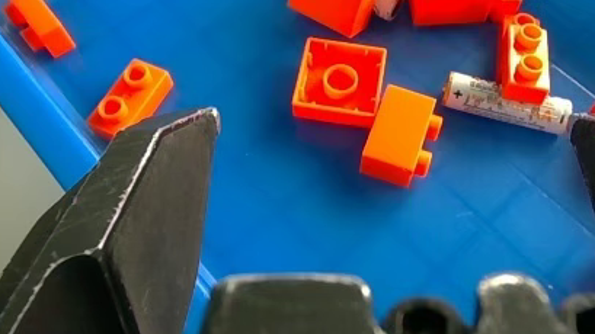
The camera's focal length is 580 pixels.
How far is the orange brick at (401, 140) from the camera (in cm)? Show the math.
Physical size ≈ 3.3 cm
Edges: (388, 182), (418, 92)
Size in pixels = √((418 − 388)² + (182 − 92)²) = 95 px
Depth = focal length × physical size / size in pixels = 580 × 3.3 / 95 = 20.1 cm
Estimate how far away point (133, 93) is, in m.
0.202
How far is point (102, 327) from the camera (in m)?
0.063
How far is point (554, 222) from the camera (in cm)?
20.0
